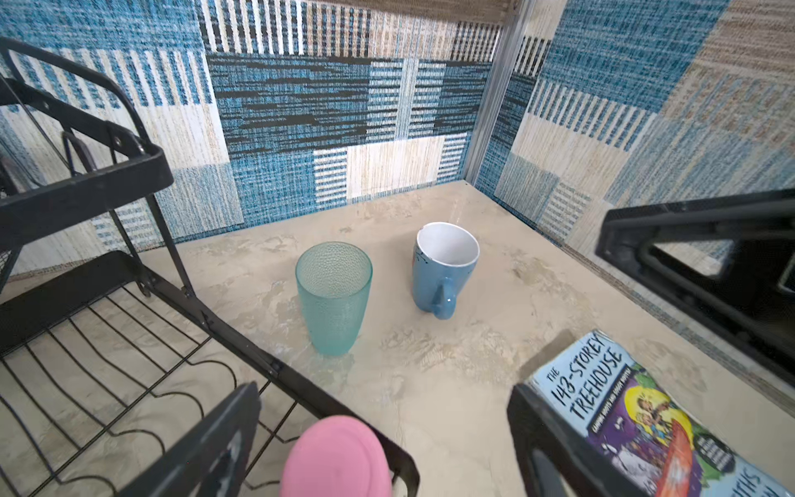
Query: Which way should the gripper move sideways to back away from the book at x=624, y=413, left or right, from the camera's view?
Result: left
Query: In a left-right mirrored copy of the photo, which side of the book at x=624, y=413 is the pink cup at x=335, y=456 on, right or left?
Result: right
Query: With only the camera's flash as light, would the book at x=624, y=413 receive less flash light than the pink cup at x=335, y=456?
Result: yes
